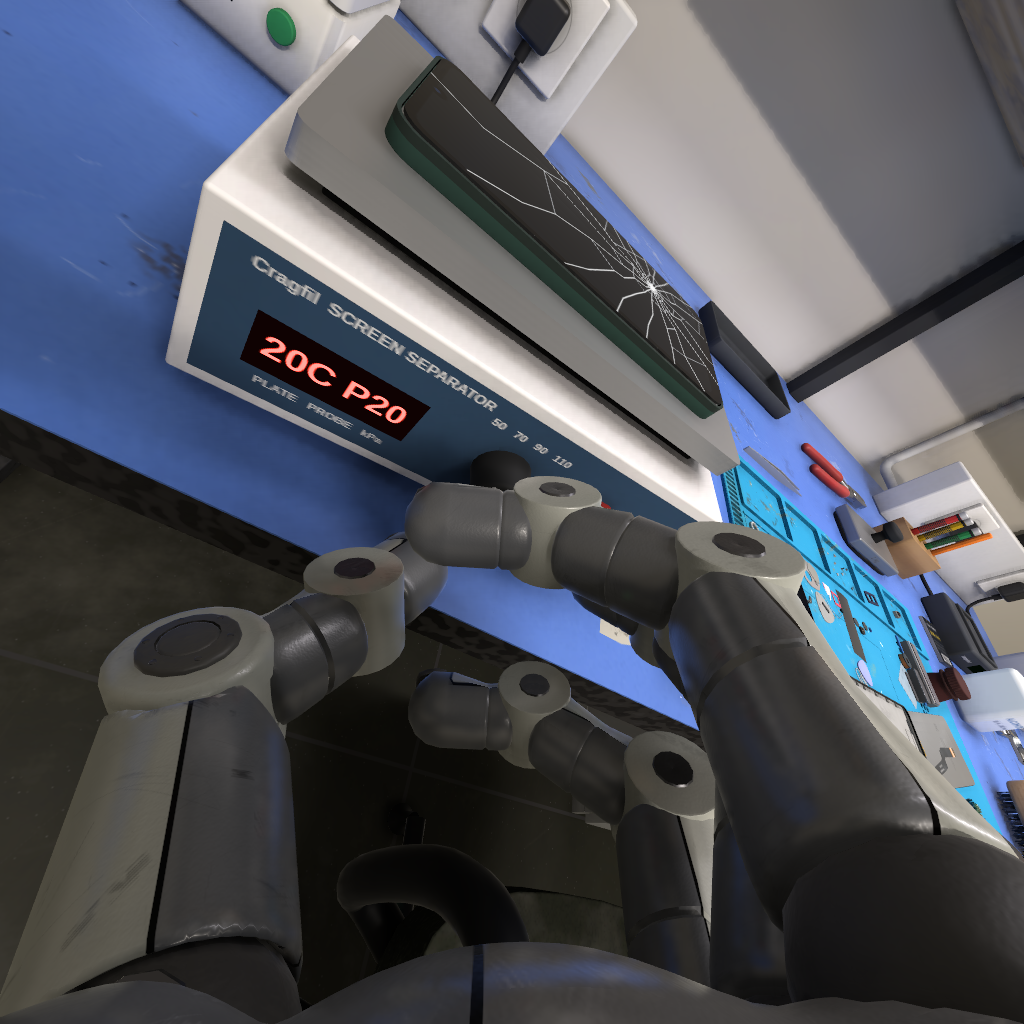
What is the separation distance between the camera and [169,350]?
14.8cm

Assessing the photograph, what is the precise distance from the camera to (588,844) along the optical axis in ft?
3.512

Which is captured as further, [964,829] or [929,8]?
[929,8]

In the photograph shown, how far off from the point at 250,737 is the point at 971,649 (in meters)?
0.946

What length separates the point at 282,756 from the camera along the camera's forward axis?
8.3 cm

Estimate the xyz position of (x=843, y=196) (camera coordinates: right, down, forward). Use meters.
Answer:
(0.443, -0.421, 0.635)

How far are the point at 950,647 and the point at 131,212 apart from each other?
1004mm

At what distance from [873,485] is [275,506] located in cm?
113.9

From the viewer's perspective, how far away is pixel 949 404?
2.778 ft

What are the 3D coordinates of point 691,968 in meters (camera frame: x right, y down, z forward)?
(0.030, 0.076, 0.079)

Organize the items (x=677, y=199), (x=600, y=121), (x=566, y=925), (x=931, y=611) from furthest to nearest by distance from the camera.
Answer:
(x=931, y=611), (x=677, y=199), (x=600, y=121), (x=566, y=925)

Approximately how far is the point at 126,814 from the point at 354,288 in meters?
0.120

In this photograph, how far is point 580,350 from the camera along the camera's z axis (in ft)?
0.521

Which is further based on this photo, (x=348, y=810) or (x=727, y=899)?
(x=348, y=810)

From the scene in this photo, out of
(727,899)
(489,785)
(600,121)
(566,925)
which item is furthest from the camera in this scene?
(489,785)

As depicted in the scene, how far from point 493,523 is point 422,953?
1.518 feet

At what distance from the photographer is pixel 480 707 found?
0.132 meters

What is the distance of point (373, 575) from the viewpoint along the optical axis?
0.125m

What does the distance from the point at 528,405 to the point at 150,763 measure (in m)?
0.129

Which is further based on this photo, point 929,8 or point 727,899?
point 929,8

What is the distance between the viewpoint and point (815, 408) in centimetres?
88.9

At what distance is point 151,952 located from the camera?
0.166ft

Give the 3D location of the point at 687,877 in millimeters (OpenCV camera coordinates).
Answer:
(34, 71, 92)
